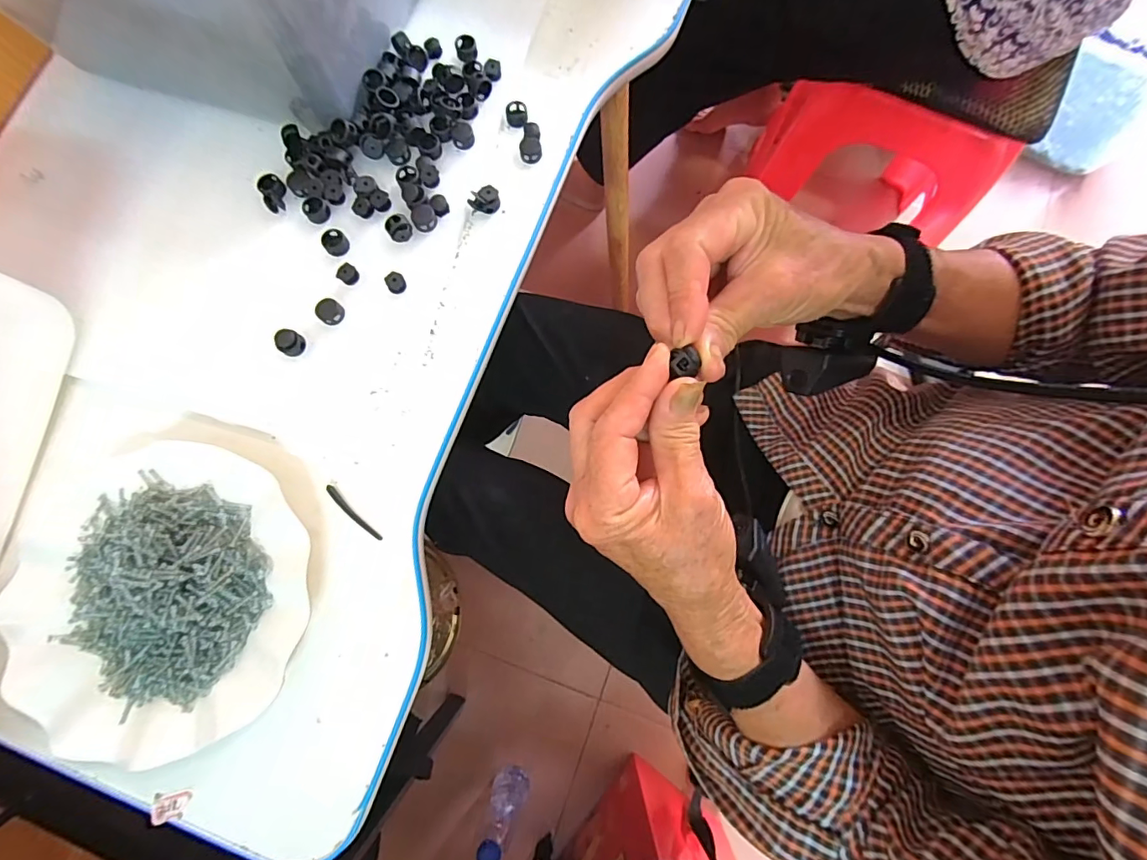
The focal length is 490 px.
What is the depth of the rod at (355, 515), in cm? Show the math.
Edge pixels: (326, 485), (378, 540)
True size ≈ 5.1 cm
Size in pixels = √((378 - 326)² + (540 - 485)²) = 76 px
Distance from the camera = focal length · true size / size in pixels = 490 · 5.1 / 76 = 32.9 cm
